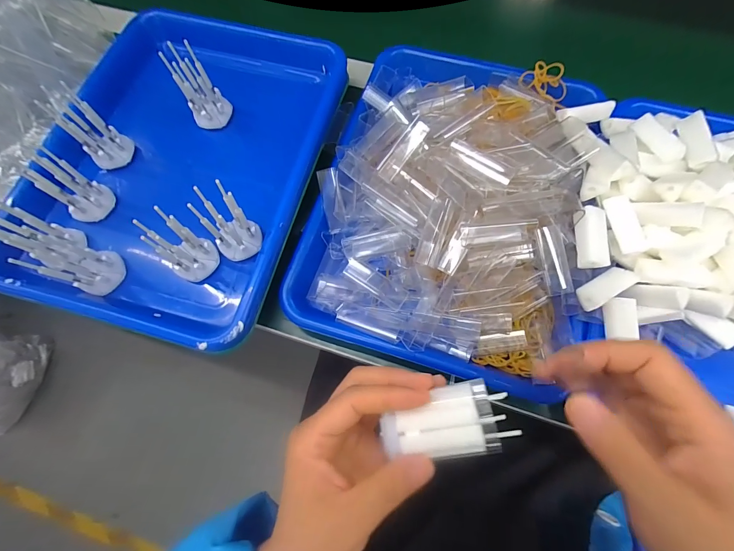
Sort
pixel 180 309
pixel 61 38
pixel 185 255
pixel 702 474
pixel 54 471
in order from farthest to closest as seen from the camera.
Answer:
pixel 54 471, pixel 61 38, pixel 180 309, pixel 185 255, pixel 702 474

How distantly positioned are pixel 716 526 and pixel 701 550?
0.012m

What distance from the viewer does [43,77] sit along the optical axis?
32.3 centimetres

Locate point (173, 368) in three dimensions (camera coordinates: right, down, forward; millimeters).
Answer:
(-598, 289, 1048)

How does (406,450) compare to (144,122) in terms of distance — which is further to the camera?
(144,122)

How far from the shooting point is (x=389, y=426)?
0.192 meters

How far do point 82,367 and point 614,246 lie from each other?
125.8 cm

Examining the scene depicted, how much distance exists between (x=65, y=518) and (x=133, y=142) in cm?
123.5

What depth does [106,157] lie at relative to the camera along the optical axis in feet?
1.074

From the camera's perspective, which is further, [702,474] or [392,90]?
[392,90]

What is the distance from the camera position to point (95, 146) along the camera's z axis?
1.048 ft

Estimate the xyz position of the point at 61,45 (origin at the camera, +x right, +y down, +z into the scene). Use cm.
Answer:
(-35.8, -27.0, 39.7)

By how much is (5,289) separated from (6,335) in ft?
3.443

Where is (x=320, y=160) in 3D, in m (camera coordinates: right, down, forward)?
(-0.047, -0.116, 0.343)

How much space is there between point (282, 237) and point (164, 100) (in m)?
0.227

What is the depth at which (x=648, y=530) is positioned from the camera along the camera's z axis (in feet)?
0.506

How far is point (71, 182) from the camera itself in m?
0.294

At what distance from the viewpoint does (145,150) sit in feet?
1.144

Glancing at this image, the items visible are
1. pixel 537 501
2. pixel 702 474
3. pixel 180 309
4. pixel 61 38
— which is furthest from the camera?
pixel 61 38

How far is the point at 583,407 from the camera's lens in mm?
168

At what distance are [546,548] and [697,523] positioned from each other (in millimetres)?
219

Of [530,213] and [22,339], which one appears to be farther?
[22,339]

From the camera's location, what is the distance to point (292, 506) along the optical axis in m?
0.191
